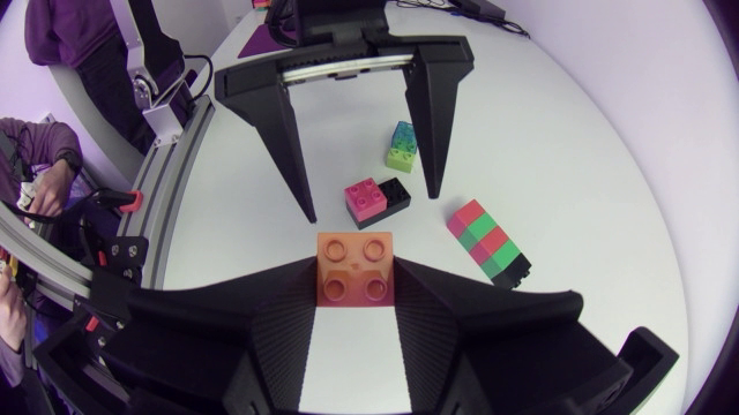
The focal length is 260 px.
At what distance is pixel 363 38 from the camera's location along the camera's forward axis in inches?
4.83

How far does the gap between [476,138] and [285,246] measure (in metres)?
0.295

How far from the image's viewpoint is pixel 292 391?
0.205 feet

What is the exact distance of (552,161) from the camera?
329 mm

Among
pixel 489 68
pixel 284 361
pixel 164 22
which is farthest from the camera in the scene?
pixel 164 22

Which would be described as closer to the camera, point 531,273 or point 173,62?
point 531,273

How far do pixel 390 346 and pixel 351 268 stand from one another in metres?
0.151

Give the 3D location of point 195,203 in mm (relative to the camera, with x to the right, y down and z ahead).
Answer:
(-219, 12, 302)

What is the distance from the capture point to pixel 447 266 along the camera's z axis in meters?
0.251

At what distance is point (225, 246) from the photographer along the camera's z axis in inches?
10.58

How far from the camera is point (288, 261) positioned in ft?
0.852

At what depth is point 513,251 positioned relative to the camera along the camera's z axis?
22.4 centimetres

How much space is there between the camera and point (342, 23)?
11.6cm

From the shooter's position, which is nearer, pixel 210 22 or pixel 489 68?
pixel 489 68

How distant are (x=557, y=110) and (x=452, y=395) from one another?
1.882 feet

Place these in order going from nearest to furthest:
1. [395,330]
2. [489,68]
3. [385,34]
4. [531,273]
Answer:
[385,34]
[395,330]
[531,273]
[489,68]

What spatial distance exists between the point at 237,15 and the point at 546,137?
100.90 inches

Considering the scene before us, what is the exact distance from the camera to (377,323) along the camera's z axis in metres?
0.223

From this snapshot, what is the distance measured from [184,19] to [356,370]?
89.29 inches

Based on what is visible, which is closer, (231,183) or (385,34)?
(385,34)

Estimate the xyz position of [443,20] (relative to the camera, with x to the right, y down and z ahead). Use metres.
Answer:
(0.260, -0.538, 0.653)

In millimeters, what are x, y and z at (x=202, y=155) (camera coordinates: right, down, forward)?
(-243, -61, 352)

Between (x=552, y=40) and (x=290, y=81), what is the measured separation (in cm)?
84.8
